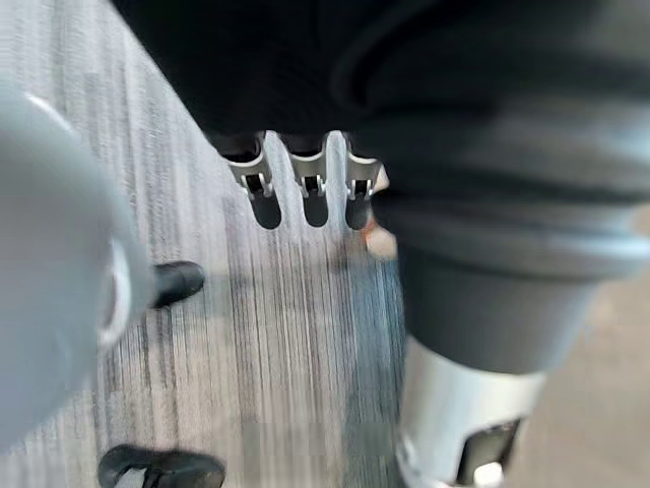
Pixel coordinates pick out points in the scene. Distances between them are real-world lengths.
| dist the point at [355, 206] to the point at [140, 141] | 20.8 in |
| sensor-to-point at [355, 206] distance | 7.0 in |
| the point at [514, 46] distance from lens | 1.8 in |
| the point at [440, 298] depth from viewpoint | 2.9 in |
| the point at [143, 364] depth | 20.6 in |
